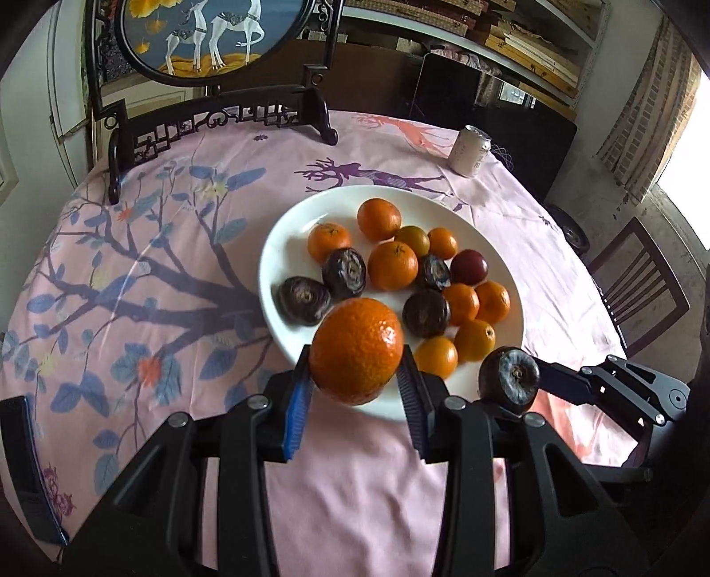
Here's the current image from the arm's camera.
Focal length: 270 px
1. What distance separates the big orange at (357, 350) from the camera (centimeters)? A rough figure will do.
9 centimeters
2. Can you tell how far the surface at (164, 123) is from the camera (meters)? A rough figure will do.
0.29 meters
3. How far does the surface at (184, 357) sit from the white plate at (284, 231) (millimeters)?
142 millimeters
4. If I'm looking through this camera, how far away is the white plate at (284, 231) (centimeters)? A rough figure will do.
24 centimeters
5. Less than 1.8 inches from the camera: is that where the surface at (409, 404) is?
no
